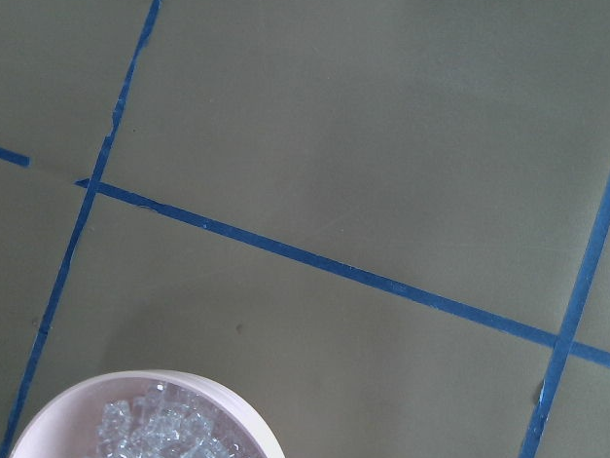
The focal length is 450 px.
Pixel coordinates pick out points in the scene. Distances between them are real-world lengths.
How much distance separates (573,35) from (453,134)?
0.375 ft

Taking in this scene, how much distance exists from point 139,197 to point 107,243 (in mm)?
50

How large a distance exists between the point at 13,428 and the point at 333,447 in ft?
0.945

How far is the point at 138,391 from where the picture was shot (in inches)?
12.98

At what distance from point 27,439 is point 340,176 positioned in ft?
0.929

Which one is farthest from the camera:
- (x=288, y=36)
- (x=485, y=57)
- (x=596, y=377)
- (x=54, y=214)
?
(x=54, y=214)

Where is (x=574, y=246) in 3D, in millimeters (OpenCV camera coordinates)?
(196, 12, 326)

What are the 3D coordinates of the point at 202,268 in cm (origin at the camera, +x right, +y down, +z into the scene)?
(-8.6, 3.3, 37.8)

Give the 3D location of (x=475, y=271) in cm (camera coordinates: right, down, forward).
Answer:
(12.8, 3.2, 33.8)

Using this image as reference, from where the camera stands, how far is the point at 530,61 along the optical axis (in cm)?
34.1

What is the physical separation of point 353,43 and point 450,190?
14.4 cm

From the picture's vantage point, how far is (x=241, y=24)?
387mm

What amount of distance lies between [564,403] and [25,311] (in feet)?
1.474

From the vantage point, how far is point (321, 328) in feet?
1.169

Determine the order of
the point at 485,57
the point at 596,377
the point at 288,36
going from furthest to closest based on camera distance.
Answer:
the point at 288,36 → the point at 485,57 → the point at 596,377

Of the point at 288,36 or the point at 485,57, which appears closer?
the point at 485,57

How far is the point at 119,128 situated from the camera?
40.2 centimetres

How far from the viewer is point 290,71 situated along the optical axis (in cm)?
37.6

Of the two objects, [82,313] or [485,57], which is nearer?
[485,57]

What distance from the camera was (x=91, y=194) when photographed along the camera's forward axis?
402 millimetres

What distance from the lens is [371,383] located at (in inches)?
13.64

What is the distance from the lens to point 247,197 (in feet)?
1.230

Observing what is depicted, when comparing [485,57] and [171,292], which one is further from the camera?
[171,292]
